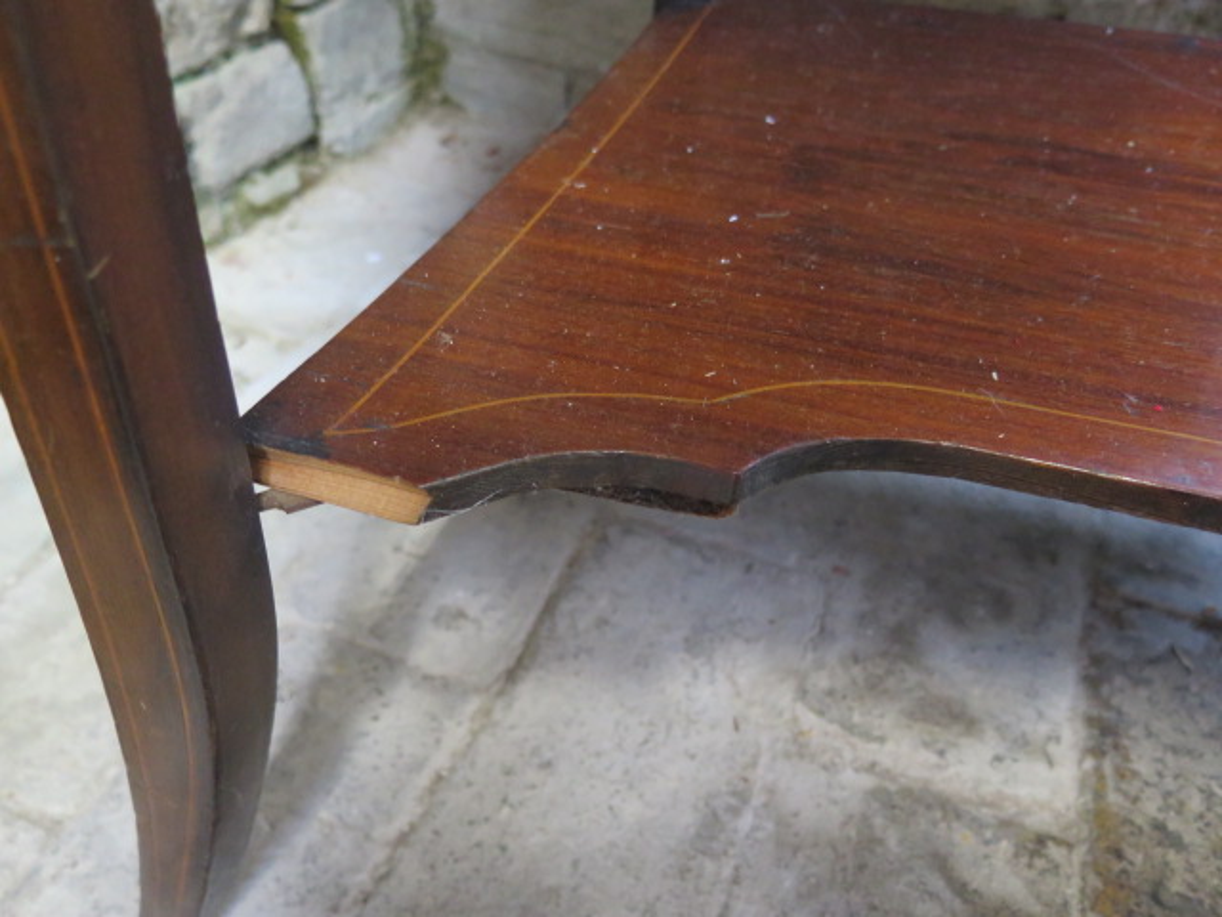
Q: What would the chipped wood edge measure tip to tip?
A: 4.5 centimeters.
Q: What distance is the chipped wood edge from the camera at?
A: 42.0 centimeters.
